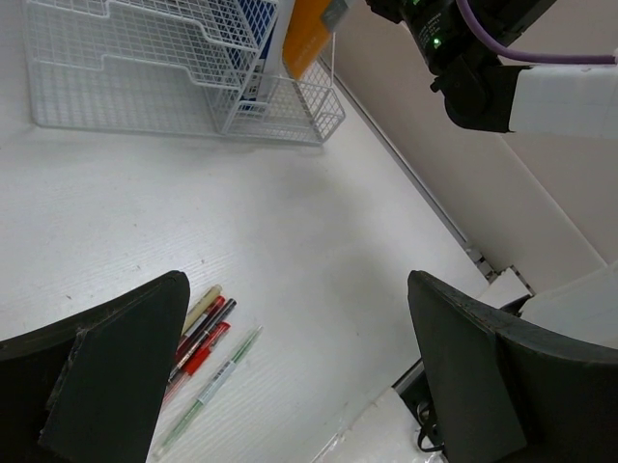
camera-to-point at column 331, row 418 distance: 15.7 in
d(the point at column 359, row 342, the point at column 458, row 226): 15.4 in
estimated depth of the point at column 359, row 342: 18.4 in
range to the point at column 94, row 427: 3.3 in
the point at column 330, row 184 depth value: 23.5 in
